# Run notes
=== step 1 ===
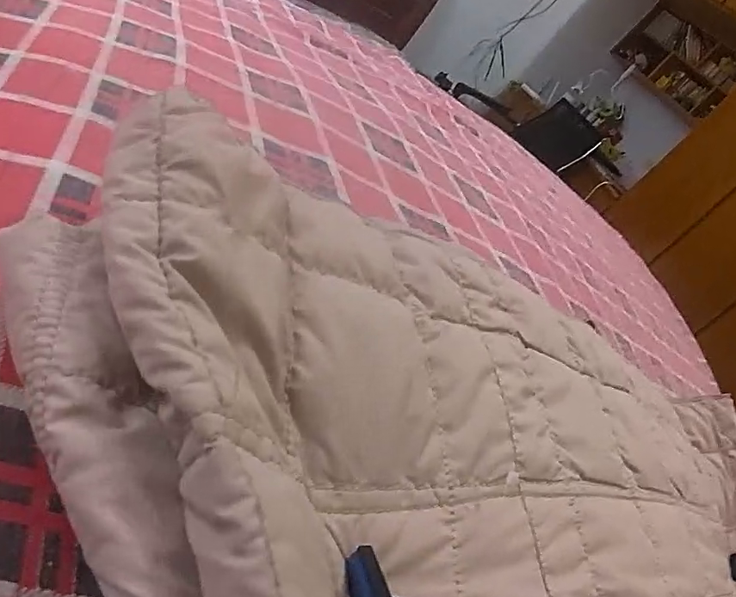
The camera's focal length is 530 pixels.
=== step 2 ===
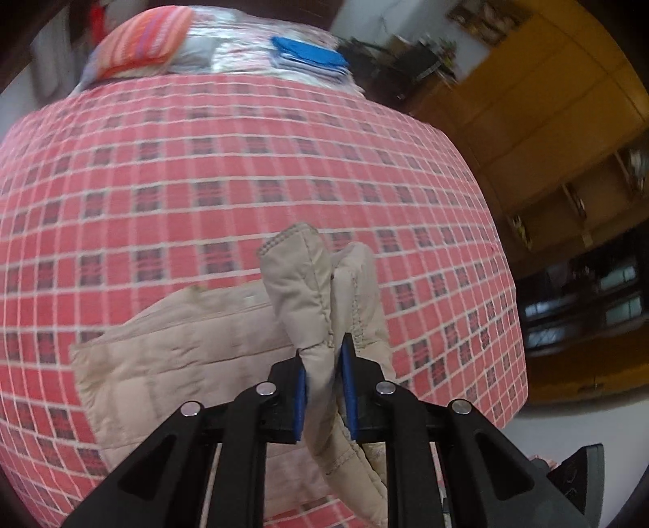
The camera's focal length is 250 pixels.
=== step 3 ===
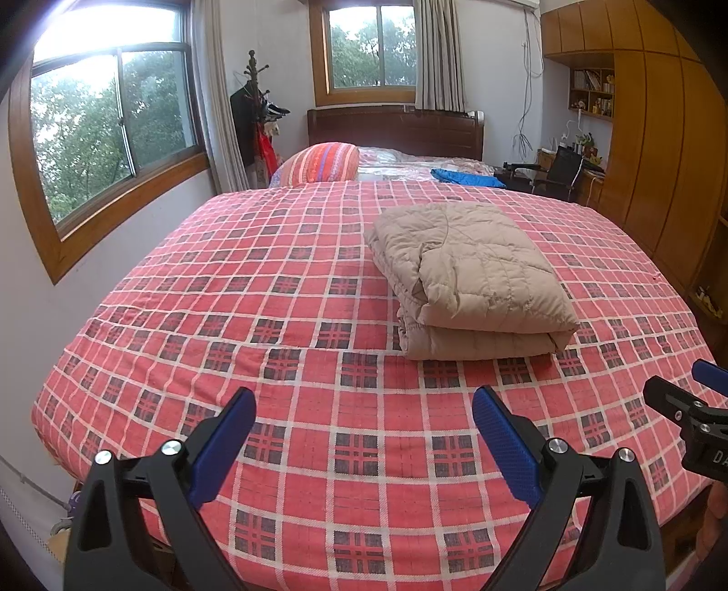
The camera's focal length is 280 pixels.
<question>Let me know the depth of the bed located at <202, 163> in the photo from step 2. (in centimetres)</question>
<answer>30.0</answer>
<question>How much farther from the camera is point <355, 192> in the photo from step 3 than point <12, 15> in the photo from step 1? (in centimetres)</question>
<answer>51.9</answer>
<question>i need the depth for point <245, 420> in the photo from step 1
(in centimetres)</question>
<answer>9.3</answer>
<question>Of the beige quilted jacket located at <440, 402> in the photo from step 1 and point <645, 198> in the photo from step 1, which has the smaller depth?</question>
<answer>beige quilted jacket located at <440, 402> in the photo from step 1</answer>
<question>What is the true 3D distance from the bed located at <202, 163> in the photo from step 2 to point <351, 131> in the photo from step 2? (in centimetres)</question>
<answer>31.5</answer>
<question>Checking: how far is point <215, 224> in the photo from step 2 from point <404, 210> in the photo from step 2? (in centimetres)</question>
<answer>32.7</answer>
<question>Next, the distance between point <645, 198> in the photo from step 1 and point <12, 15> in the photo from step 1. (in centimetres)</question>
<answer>224.2</answer>
